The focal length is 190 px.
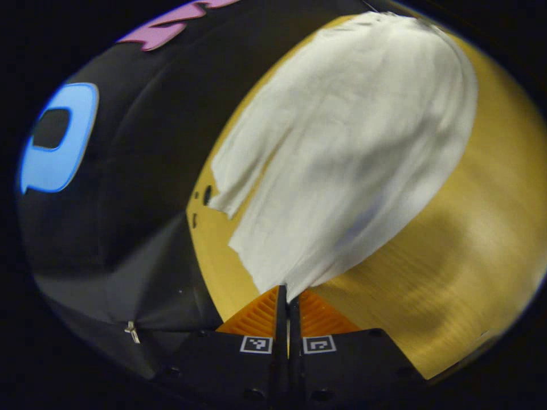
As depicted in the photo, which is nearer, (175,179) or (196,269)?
(175,179)

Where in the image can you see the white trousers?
(346, 142)

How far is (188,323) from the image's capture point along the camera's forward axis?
18.24 inches

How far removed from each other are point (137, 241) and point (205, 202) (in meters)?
0.291

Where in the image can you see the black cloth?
[113,171]

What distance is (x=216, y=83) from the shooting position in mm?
341

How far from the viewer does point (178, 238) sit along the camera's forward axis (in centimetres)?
54.3

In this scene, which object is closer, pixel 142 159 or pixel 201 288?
pixel 142 159

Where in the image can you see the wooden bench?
(472,273)

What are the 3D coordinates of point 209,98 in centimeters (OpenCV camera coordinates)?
(-16.6, -30.3, 36.4)

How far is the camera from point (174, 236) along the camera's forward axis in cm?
53.2

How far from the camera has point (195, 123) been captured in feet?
1.294

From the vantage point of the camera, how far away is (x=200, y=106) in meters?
0.366

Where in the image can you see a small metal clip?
[132,332]

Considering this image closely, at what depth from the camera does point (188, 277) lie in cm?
55.0

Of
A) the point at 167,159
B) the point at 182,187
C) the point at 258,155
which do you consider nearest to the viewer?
the point at 258,155

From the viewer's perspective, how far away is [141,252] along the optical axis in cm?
45.0

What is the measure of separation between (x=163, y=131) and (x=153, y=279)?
1.664ft

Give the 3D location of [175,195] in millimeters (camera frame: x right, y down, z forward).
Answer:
(-299, -34, 500)

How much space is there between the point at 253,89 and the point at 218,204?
1.212 feet

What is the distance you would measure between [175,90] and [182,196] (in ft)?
1.170
